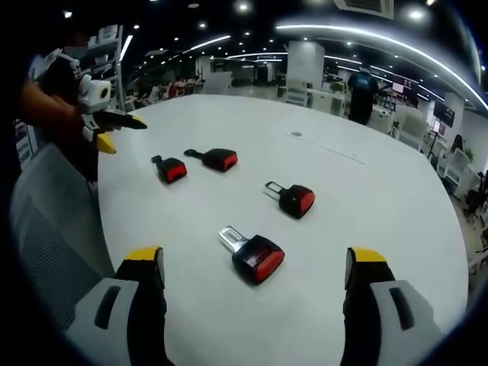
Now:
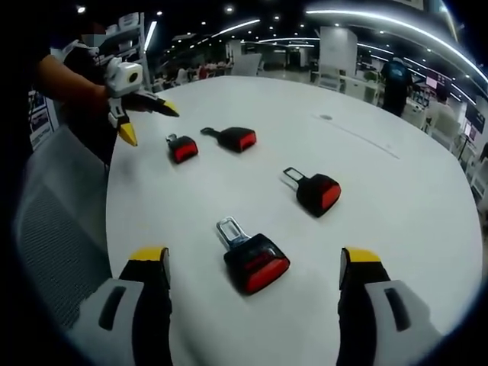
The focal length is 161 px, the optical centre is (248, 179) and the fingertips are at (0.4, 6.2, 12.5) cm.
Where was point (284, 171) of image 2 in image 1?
[266, 185]
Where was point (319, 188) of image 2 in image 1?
[297, 196]
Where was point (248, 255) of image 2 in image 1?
[251, 252]
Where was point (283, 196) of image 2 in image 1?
[267, 205]
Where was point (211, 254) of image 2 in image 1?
[218, 257]
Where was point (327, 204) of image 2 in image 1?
[305, 208]
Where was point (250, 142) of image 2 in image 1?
[232, 161]
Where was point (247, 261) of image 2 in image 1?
[252, 257]
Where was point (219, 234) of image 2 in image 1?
[221, 240]
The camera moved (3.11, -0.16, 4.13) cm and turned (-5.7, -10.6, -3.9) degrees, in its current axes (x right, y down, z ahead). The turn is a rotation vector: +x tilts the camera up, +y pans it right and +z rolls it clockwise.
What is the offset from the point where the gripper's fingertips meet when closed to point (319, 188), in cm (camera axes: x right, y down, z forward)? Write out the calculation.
Match in image 1: (297, 196)
Lens distortion: too large to triangulate
Depth ≈ 18.5 cm
Right of the camera ≈ 8.8 cm
Down from the camera ≈ 1.1 cm
Offset = (right, down, depth) - fingertips = (8.8, 1.1, 18.5) - (0.4, 6.2, 12.5) = (8.4, -5.1, 6.0) cm
Between the fingers? no
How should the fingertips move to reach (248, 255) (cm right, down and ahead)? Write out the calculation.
Match in image 1: (251, 252)
Lens distortion: small
Corrected for the turn = (251, 252) rotated by (5.7, 10.6, 3.9) degrees = (276, 236)
Shift in x = 276 - 248 = 28 px
Pixels from centre = 276 - 248 = 28 px
Depth = (focal length · move right - pixels from centre · move ahead) / shift = (161 · 3.11 - 28 · 4.13) / 28 = (500.71 - 115.64) / 28 = 385.07 / 28 = 13.8 cm
Right of the camera ≈ 0.0 cm
Down from the camera ≈ 7.0 cm
Offset = (right, down, depth) - fingertips = (0.0, 7.0, 13.8) - (0.4, 6.2, 12.5) = (-0.4, 0.8, 1.3) cm
Between the fingers? maybe
